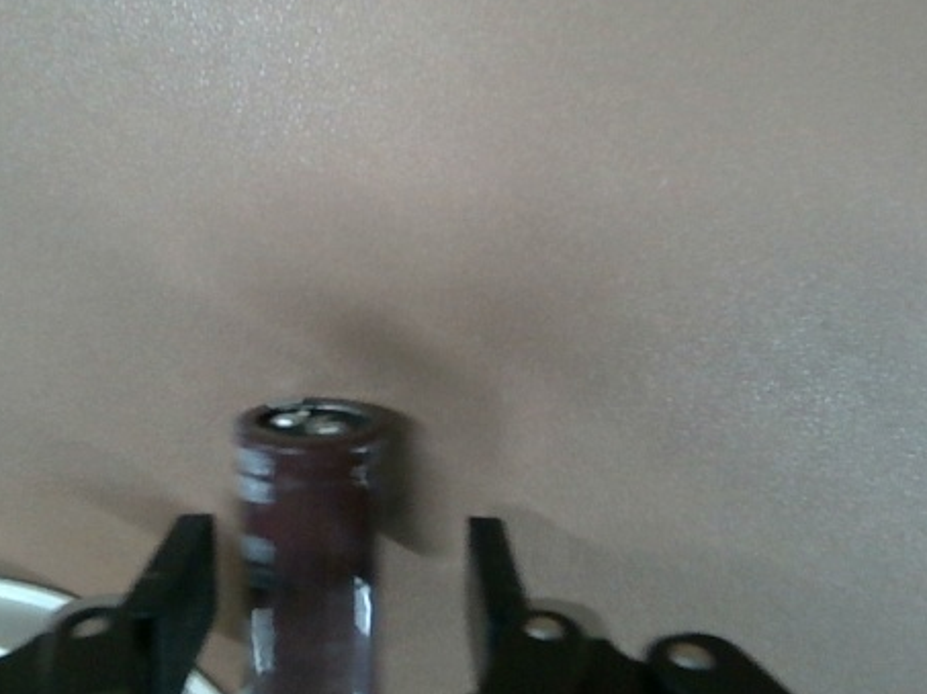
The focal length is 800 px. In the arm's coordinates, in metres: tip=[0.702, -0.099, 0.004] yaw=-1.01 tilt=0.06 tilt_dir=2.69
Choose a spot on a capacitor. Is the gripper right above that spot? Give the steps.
Capacitor: at (310, 645)
Going straight down, the gripper lands at: (337, 585)
Offset right in the picture: about -0.003 m
Offset up in the picture: about -0.003 m
Picture right, in the arm's axes = (cos(yaw), sin(yaw)) = (cos(-1.01), sin(-1.01)) = (0.532, -0.847)
Picture up, in the arm's axes = (-sin(yaw), cos(yaw)) = (0.847, 0.532)
Move = offset right * picture right + offset up * picture up = -0.003 * (0.532, -0.847) + (-0.003) * (0.847, 0.532) = (-0.004, 0.001) m
Target = tip + move = (0.702, -0.099) + (-0.004, 0.001) = (0.698, -0.098) m
Distance to move = sqrt((-0.004)^2 + 0.001^2) = 0.004 m
Lined up (within 0.02 m)? 0.004 < 0.02, so yes
